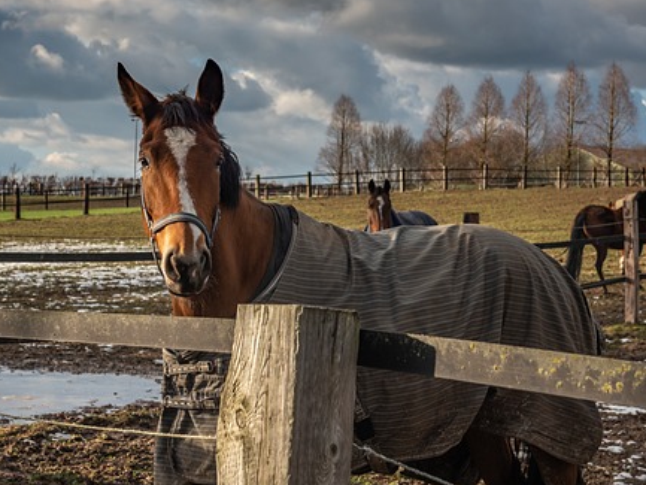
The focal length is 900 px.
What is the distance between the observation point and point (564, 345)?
12.4 ft

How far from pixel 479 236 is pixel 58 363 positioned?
22.3ft

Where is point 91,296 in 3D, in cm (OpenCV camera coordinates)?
(-389, 90, 1509)

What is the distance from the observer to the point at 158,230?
3.29m

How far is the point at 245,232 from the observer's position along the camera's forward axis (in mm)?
3453

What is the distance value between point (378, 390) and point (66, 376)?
634 cm

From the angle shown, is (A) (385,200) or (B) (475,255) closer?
(B) (475,255)

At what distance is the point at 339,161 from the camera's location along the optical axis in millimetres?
69808

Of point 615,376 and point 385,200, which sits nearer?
point 615,376

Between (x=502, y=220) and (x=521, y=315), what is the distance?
25.9m

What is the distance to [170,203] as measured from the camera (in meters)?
3.29

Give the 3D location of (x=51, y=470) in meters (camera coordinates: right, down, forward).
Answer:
(-1.69, 1.42, 5.55)

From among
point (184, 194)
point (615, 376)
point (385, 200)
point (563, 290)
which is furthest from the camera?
point (385, 200)

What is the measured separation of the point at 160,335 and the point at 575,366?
1.05 m

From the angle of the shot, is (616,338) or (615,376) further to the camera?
(616,338)

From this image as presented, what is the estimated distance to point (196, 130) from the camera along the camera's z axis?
11.4ft

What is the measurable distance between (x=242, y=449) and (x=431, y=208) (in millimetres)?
31576

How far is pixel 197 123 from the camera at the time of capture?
353 cm

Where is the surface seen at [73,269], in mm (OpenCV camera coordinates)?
(-5521, 594, 19858)

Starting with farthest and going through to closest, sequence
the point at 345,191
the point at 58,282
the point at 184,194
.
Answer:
1. the point at 345,191
2. the point at 58,282
3. the point at 184,194

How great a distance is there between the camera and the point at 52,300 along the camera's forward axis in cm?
1442

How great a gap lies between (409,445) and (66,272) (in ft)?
55.6

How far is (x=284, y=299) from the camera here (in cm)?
333
